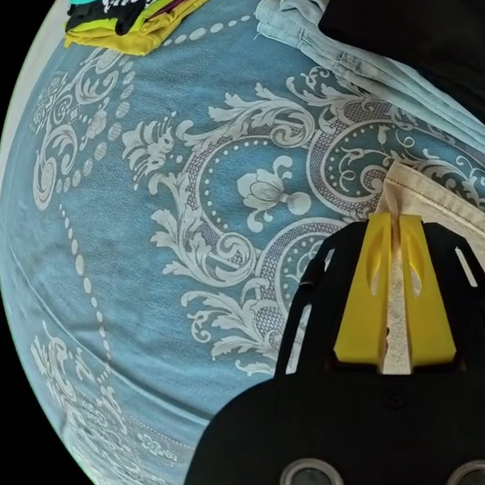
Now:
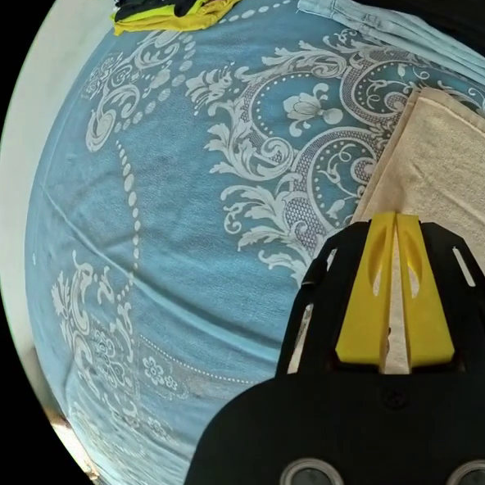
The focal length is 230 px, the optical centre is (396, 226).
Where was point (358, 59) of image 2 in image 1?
[329, 118]
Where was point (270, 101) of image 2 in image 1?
[221, 180]
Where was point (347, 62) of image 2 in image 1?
[316, 123]
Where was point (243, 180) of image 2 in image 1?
[203, 285]
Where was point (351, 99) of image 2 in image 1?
[321, 178]
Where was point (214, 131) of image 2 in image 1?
[158, 219]
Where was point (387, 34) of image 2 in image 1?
[367, 80]
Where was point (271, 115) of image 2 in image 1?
[224, 200]
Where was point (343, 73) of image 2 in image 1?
[311, 140]
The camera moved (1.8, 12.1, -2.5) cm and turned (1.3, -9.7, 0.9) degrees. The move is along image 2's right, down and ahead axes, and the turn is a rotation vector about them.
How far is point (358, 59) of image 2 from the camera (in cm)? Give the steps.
Match in image 1: (329, 118)
Lens distortion: too large to triangulate
Depth: about 27.5 cm
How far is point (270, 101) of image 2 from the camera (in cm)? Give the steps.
Match in image 1: (221, 180)
Lens distortion: too large to triangulate
Depth: about 24.7 cm
